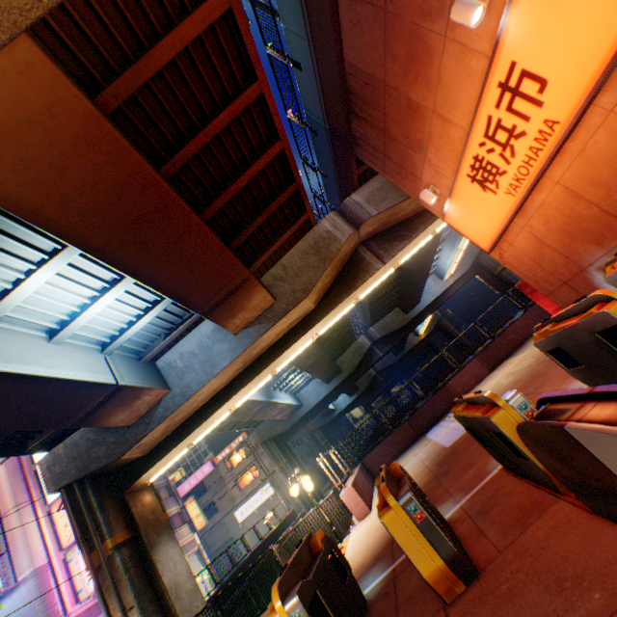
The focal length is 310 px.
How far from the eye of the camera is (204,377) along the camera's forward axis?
12.0m

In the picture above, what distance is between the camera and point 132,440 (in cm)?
1182

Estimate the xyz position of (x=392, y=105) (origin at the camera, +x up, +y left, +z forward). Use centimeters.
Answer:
(512, -213, 778)

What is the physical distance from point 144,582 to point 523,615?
44.8 feet

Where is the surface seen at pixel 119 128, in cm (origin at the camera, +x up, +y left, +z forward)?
(366, 386, 628)

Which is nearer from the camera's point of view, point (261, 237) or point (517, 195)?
point (517, 195)

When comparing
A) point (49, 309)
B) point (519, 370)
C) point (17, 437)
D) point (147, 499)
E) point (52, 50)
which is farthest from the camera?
point (147, 499)

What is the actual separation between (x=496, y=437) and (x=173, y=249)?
731 cm

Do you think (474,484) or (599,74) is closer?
(599,74)

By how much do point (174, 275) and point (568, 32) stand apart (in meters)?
8.41

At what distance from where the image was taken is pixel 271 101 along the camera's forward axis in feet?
26.1

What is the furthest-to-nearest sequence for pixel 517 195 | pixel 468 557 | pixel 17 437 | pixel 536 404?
pixel 17 437 > pixel 517 195 > pixel 468 557 > pixel 536 404

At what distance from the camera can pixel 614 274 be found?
5.34m

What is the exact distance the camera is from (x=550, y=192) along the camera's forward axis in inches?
236

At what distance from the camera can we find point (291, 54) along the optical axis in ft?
32.3

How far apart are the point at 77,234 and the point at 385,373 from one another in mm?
57104

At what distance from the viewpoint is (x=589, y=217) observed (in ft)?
18.8

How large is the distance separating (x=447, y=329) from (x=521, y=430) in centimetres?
5929

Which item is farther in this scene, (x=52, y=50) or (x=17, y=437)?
(x=17, y=437)

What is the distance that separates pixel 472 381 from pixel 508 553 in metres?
12.9

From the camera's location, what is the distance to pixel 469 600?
3.12 m

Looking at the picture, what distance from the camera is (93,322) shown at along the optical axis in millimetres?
9484

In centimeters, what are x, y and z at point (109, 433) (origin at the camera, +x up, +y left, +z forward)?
(-491, 782, 1212)
